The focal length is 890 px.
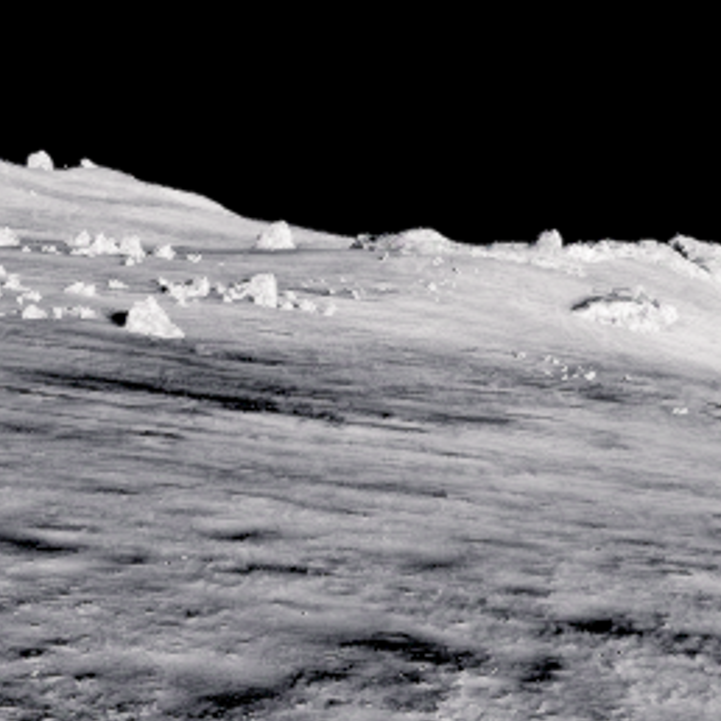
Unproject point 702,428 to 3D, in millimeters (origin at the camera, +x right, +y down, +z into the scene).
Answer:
(12719, 2532, 31322)

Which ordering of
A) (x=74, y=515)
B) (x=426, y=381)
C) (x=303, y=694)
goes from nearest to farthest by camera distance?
(x=303, y=694) < (x=74, y=515) < (x=426, y=381)

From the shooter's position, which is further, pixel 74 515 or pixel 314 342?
pixel 314 342

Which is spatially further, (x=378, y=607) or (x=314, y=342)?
(x=314, y=342)

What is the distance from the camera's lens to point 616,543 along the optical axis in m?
12.1

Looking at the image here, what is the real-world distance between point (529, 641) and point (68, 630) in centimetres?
379

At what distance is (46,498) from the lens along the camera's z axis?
11.0m

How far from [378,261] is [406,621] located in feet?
215

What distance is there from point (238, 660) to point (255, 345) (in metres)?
27.8

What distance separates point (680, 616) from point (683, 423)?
24.4 metres

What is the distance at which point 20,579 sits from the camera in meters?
8.29

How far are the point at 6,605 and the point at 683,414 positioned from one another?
31.0 m

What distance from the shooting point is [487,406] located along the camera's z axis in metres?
27.8

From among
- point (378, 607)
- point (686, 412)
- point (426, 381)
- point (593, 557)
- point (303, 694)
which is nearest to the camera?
point (303, 694)

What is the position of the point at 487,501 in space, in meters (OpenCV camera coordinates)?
(2.04, 2.25, 13.86)

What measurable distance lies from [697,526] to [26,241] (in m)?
73.7

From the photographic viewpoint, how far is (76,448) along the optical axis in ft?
45.4

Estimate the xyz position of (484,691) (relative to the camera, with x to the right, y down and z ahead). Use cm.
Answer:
(98, 262, 676)

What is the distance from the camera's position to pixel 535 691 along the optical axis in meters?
6.84

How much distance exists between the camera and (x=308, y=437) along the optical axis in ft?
57.5

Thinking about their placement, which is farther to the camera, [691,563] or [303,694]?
[691,563]

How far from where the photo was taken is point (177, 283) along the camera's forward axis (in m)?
50.9

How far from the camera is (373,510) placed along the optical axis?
40.5ft
